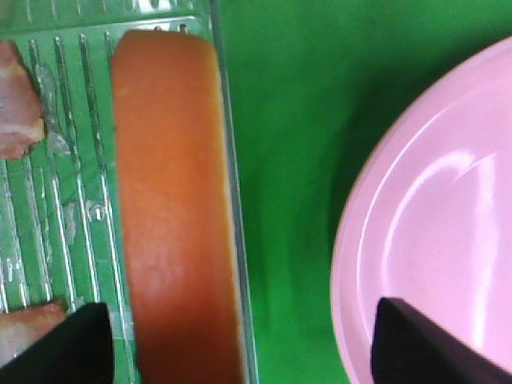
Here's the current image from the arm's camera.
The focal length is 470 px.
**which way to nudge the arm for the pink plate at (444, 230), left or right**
right

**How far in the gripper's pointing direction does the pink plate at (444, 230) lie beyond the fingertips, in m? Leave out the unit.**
0.091

